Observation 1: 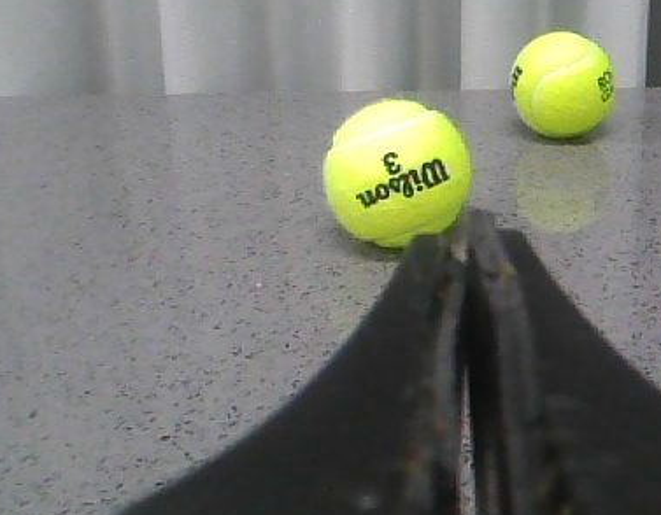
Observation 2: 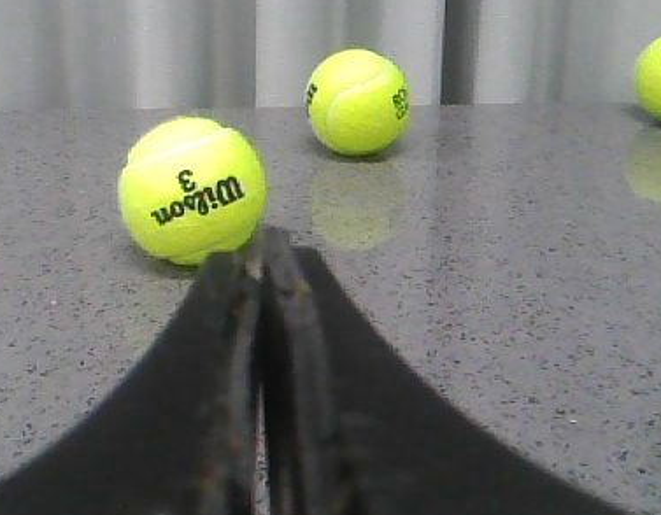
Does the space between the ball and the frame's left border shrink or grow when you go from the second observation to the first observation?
Grow.
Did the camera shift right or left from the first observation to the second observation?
Right.
